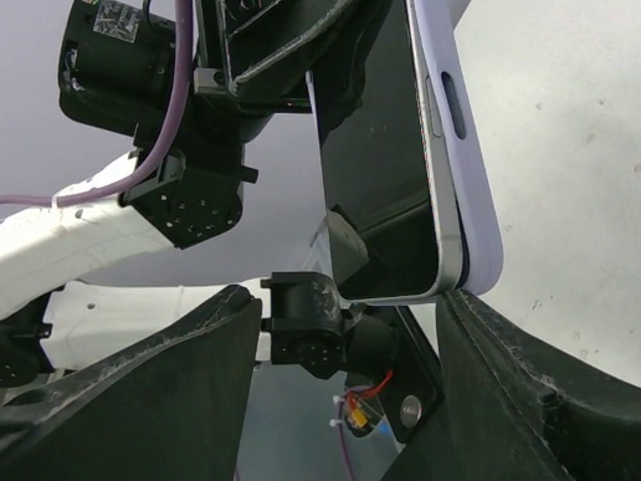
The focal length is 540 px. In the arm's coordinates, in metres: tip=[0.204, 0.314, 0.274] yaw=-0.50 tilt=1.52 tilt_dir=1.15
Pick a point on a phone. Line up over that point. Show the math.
Phone: pixel (413, 225)
Where the gripper would land: (398, 309)
Offset right in the picture ~ 0.018 m
Offset up in the picture ~ 0.017 m
Picture right, in the arm's axes = (cos(yaw), sin(yaw)) = (cos(-0.50), sin(-0.50)) = (0.878, -0.479)
Picture up, in the arm's axes = (-sin(yaw), cos(yaw)) = (0.479, 0.878)
Move = offset right * picture right + offset up * picture up = 0.018 * (0.878, -0.479) + 0.017 * (0.479, 0.878) = (0.024, 0.006) m
New position = tip + move = (0.204, 0.314) + (0.024, 0.006) = (0.228, 0.320) m
Distance to move = sqrt(0.024**2 + 0.006**2) = 0.025 m
Lined up before the move (within 0.02 m)? 0.025 >= 0.02, so no
